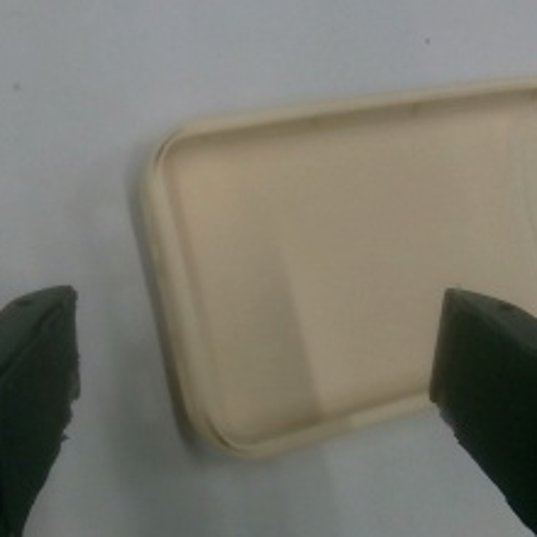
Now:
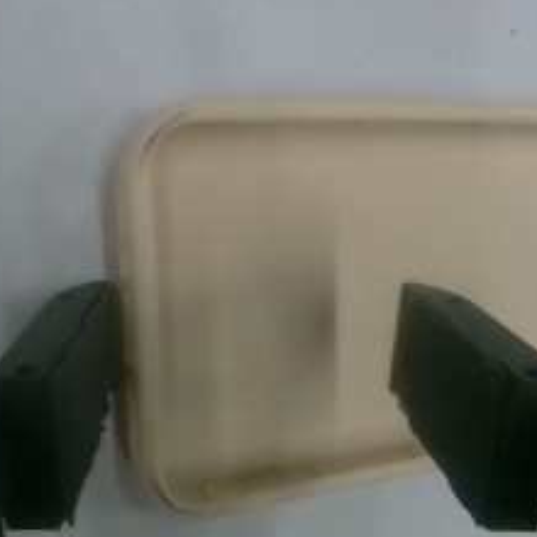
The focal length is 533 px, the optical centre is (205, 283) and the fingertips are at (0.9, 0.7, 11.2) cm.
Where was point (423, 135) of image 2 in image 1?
[374, 125]
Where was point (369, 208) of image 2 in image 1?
[345, 193]
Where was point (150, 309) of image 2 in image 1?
[184, 291]
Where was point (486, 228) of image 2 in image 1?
[451, 193]
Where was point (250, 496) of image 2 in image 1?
[301, 433]
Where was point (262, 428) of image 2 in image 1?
[302, 384]
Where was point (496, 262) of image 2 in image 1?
[469, 220]
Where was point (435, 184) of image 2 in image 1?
[395, 164]
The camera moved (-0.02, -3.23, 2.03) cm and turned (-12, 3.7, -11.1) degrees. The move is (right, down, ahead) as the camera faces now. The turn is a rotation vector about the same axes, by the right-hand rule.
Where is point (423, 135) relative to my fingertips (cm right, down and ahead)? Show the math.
Same point in image 1: (374, 125)
Lens distortion: small
Without the rotation = (374, 125) rotated by (12, -3.7, 11.1) degrees = (389, 35)
Disparity in y = 35 - 135 = -100 px
Pixels from centre = 35 - 283 = -248 px
Depth = (focal length · move down - pixels from centre · move ahead) / disparity = (533 · (-3.23) - (-248) · 2.03) / (-100) = (-1721.59 - (-503.44)) / (-100) = -1218.15 / (-100) = 12.2 cm
Right of the camera = (x - centre x) · depth / focal length = (423 - 205) · 12.2 / 533 = 5.0 cm
Down from the camera = (y - centre y) · depth / focal length = (135 - 283) · 12.2 / 533 = -3.4 cm
Offset = (right, down, depth) - fingertips = (5.0, -3.4, 12.2) - (0.9, 0.7, 11.2) = (4.1, -4.1, 1.0) cm
Between the fingers? no
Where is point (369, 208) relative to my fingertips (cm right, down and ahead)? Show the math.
Same point in image 1: (345, 193)
Lens distortion: small
Without the rotation = (345, 193) rotated by (12, -3.7, 11.1) degrees = (342, 103)
Disparity in y = 103 - 208 = -105 px
Pixels from centre = 103 - 283 = -180 px
Depth = (focal length · move down - pixels from centre · move ahead) / disparity = (533 · (-3.23) - (-180) · 2.03) / (-105) = (-1721.59 - (-365.4)) / (-105) = -1356.19 / (-105) = 12.9 cm
Right of the camera = (x - centre x) · depth / focal length = (369 - 205) · 12.9 / 533 = 4.0 cm
Down from the camera = (y - centre y) · depth / focal length = (208 - 283) · 12.9 / 533 = -1.8 cm
Offset = (right, down, depth) - fingertips = (4.0, -1.8, 12.9) - (0.9, 0.7, 11.2) = (3.1, -2.5, 1.7) cm
Between the fingers? no
